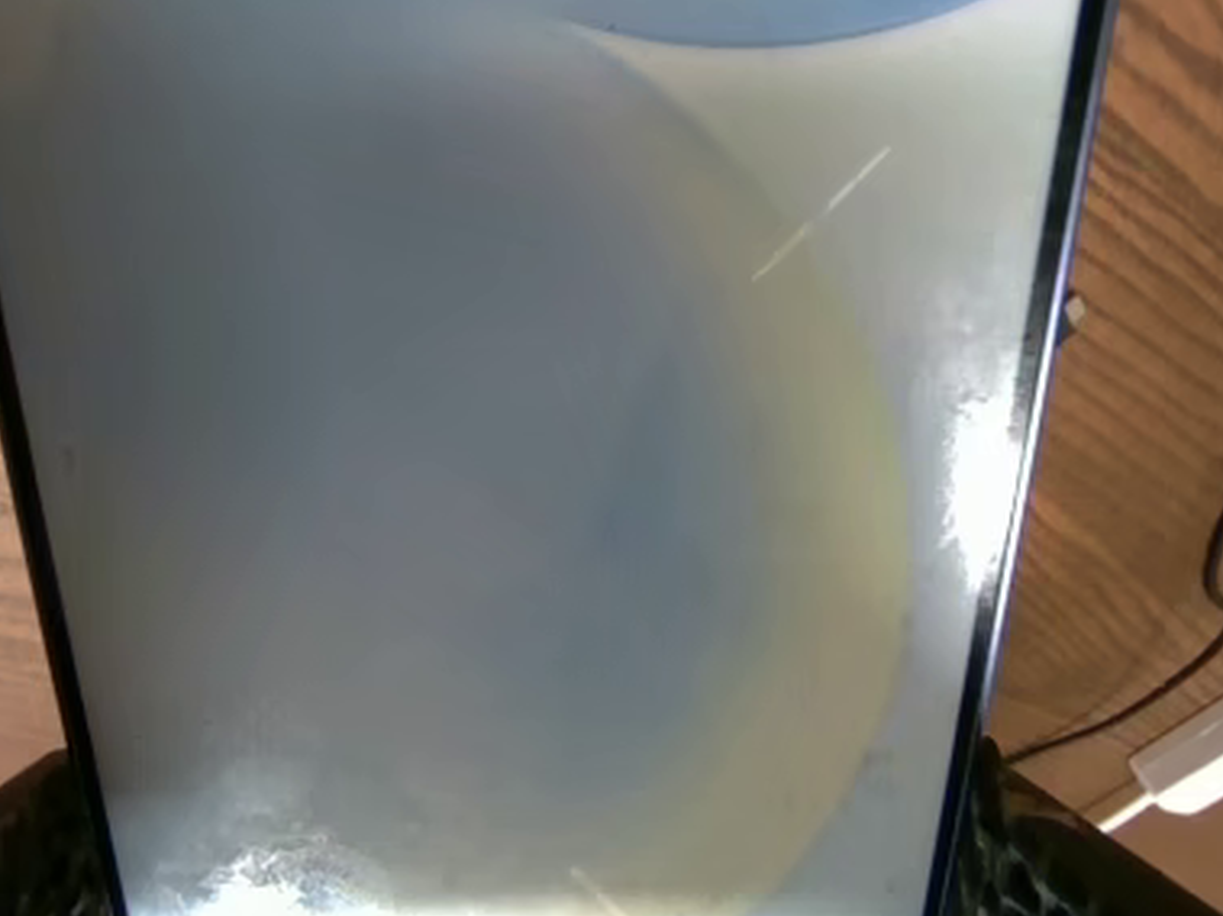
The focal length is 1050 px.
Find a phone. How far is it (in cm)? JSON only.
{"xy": [521, 179], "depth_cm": 6.7}
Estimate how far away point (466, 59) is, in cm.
6.4
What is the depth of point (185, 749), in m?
0.084
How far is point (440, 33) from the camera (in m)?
0.064
